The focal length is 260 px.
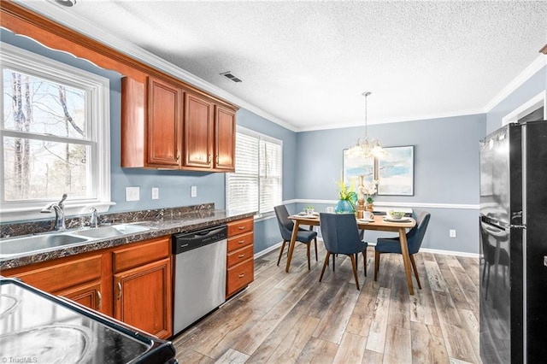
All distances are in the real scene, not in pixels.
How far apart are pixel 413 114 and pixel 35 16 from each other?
16.5 ft

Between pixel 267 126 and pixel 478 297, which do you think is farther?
pixel 267 126

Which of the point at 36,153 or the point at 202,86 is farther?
the point at 202,86

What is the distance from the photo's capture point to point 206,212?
312 centimetres

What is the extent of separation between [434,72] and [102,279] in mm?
3630

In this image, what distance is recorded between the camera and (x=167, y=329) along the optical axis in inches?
80.3

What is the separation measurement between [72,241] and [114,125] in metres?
1.02

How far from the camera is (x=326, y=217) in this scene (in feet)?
10.4

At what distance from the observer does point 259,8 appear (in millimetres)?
1885

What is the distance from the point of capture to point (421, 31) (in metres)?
2.15

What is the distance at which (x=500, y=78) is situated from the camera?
312 cm

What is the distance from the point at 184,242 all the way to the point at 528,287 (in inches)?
84.6

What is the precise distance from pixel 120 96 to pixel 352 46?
6.96 ft

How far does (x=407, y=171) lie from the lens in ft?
15.9

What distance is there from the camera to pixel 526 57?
2.61m

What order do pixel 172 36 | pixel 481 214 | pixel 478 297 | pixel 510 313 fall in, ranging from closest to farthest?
pixel 510 313 < pixel 481 214 < pixel 172 36 < pixel 478 297

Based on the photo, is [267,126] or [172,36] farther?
[267,126]

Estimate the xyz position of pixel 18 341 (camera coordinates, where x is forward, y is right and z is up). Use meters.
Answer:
(0.55, -0.53, -0.33)

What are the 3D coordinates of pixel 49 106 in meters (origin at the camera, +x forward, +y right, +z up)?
(1.99, -1.68, 0.57)

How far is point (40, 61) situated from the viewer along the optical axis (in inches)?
72.5

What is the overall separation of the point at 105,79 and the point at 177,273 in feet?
5.66

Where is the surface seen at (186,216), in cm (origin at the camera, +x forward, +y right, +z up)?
(275, -90, -36)

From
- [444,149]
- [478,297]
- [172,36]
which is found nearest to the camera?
[172,36]
